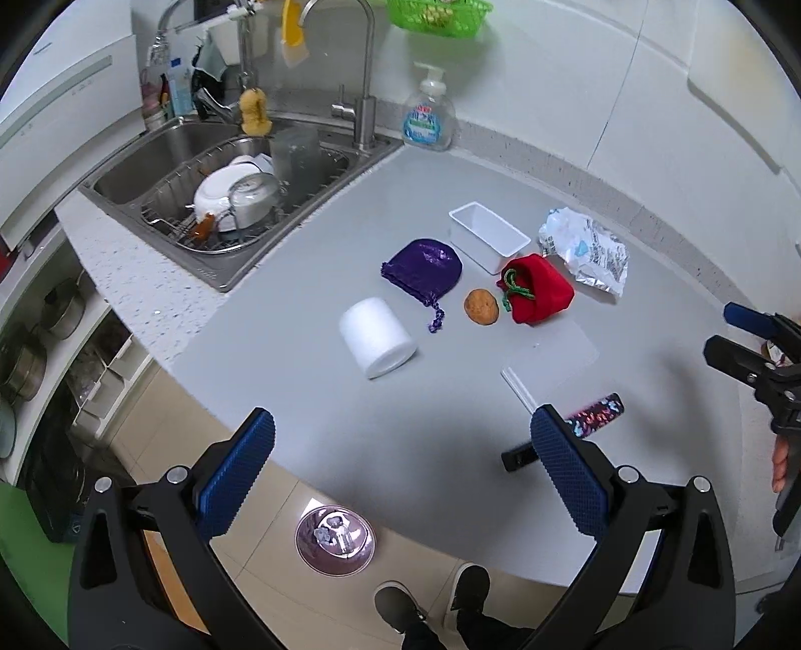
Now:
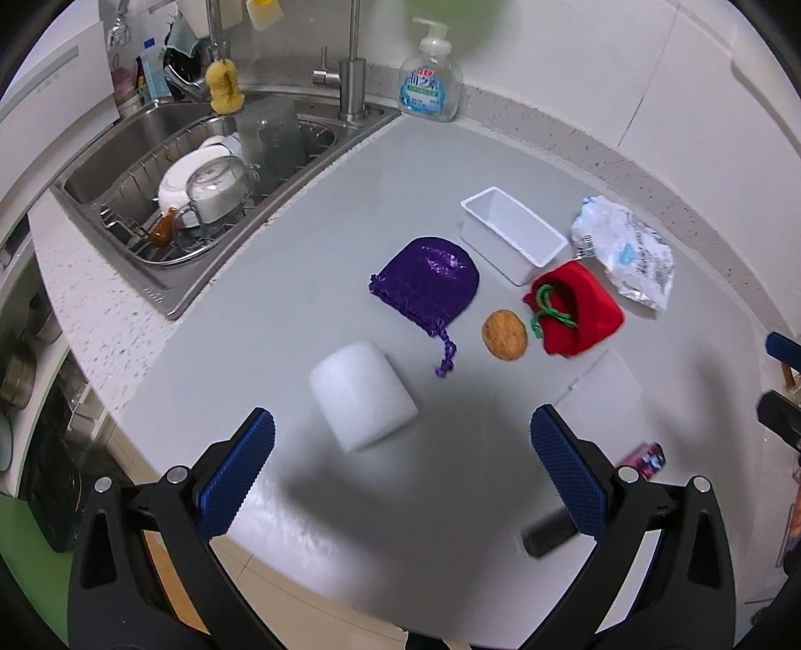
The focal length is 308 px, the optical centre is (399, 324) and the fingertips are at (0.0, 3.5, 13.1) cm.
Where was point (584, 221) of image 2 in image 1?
[549, 226]
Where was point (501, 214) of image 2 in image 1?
[480, 221]
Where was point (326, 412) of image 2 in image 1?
[351, 346]
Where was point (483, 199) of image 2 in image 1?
[467, 211]
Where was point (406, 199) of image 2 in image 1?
[408, 212]
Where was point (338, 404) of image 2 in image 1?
[361, 340]
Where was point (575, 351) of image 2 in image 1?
[537, 319]
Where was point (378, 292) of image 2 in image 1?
[387, 274]
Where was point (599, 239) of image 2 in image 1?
[560, 240]
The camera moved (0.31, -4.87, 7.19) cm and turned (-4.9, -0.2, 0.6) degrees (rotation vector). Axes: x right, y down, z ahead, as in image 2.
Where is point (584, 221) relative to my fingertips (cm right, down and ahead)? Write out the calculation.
In image 1: (549, 226)
Lens distortion: too large to triangulate
Estimated depth ≈ 23.8 cm
Right of the camera ≈ 17.3 cm
Down from the camera ≈ -9.6 cm
From the fingertips = (right, down, depth) − fingertips = (17.3, -9.6, 23.8) − (0.0, 3.5, 13.1) = (17.3, -13.1, 10.7) cm
Between the fingers? no
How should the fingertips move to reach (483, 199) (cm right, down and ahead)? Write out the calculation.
In image 1: (467, 211)
Lens distortion: small
Corrected for the turn = (467, 211) rotated by (4.9, 0.2, -0.6) degrees = (469, 179)
Shift in y = 179 − 199 = -20 px
Pixels from centre = 179 − 324 = -145 px
Depth = (focal length × move down − pixels from centre × move ahead) ÷ shift = (308 × (-4.87) − (-145) × 7.19) ÷ (-20) = (-1499.96 − (-1042.55)) ÷ (-20) = -457.41 ÷ (-20) = 22.9 cm
Right of the camera ≈ 6.9 cm
Down from the camera ≈ -10.2 cm
From the fingertips = (right, down, depth) − fingertips = (6.9, -10.2, 22.9) − (0.0, 3.5, 13.1) = (6.9, -13.7, 9.8) cm
Between the fingers? no
